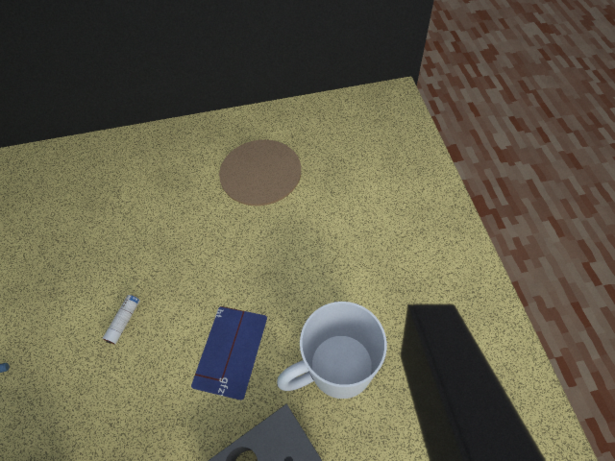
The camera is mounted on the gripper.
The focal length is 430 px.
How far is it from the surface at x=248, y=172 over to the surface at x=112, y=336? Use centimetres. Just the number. 25
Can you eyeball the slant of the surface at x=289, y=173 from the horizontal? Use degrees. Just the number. 0
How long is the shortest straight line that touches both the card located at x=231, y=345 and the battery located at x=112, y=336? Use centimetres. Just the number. 8
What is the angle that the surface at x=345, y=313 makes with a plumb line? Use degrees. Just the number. 4
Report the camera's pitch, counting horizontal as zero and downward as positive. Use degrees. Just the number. 58
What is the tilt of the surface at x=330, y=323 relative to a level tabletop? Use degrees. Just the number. 86
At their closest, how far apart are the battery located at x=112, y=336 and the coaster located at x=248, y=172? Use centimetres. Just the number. 16
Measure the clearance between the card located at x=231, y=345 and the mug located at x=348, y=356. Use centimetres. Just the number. 5
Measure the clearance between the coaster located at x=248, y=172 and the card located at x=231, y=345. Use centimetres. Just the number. 13
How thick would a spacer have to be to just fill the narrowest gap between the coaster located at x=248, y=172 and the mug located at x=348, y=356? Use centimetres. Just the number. 18
